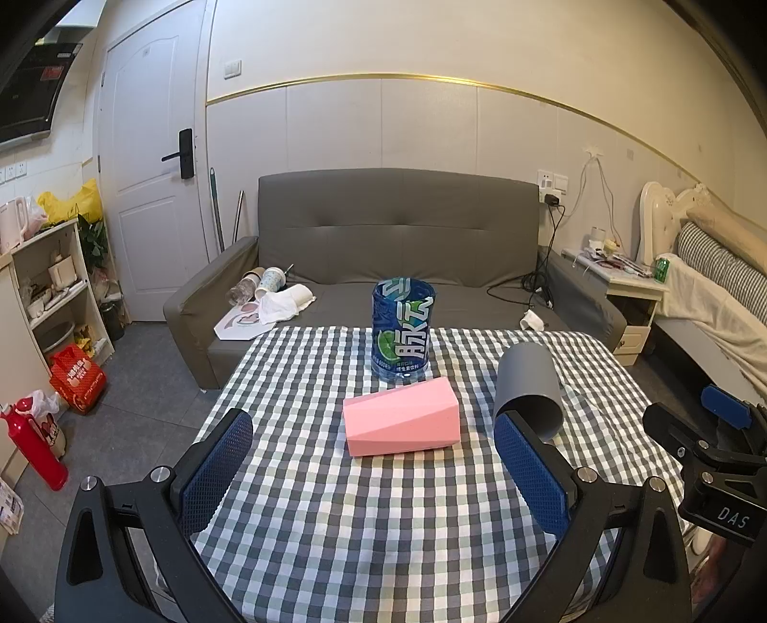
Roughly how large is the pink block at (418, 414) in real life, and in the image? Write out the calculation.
True size ~ 9.4 cm
Edges: (345, 426), (458, 409)
Size in the image = sqrt((458 - 345)**2 + (426 - 409)**2) = 114 px
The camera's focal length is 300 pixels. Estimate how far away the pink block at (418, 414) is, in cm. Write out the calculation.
Depth = focal length * true size / size in the image = 300 * 9.4 / 114 = 24.7 cm
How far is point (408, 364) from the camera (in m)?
0.326
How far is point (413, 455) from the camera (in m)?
0.253
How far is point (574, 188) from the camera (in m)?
1.021
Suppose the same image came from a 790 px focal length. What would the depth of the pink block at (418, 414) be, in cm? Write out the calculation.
Depth = focal length * true size / size in the image = 790 * 9.4 / 114 = 65.1 cm
